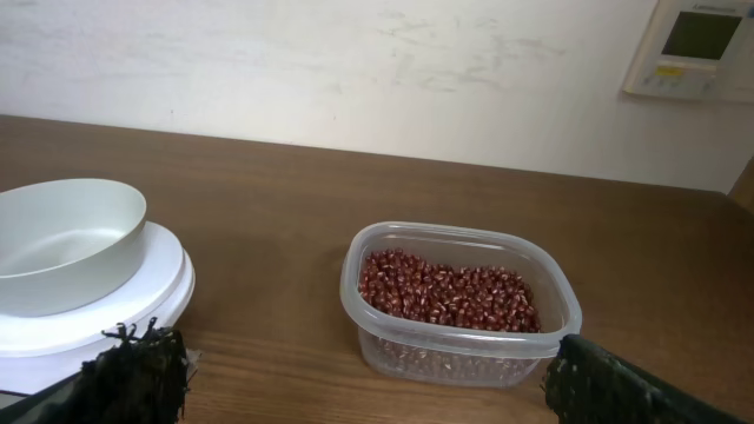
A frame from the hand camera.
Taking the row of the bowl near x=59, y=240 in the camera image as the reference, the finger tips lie below it.
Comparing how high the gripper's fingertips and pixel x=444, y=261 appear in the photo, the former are lower.
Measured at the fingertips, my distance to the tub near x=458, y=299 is 21cm.
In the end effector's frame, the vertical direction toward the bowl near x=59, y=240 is down.
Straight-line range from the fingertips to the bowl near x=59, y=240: 33cm.
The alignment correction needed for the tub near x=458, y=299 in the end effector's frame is 6cm right and 11cm down.
